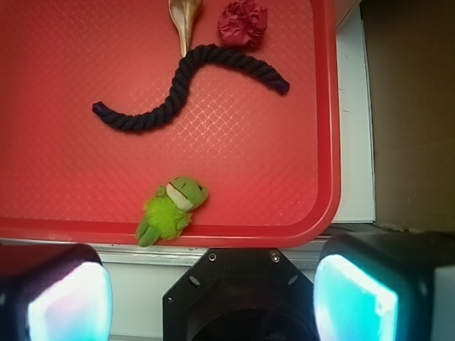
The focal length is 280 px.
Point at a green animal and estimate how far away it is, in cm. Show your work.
Position in the image: (168, 214)
Edges: (141, 245), (194, 180)
Size in pixels = √((194 - 141)² + (245 - 180)²) = 84 px
True size ≈ 7.5 cm
Depth = focal length · true size / size in pixels = 280 · 7.5 / 84 = 25.0 cm
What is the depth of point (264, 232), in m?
0.267
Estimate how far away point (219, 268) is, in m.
0.258
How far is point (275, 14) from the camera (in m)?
0.292
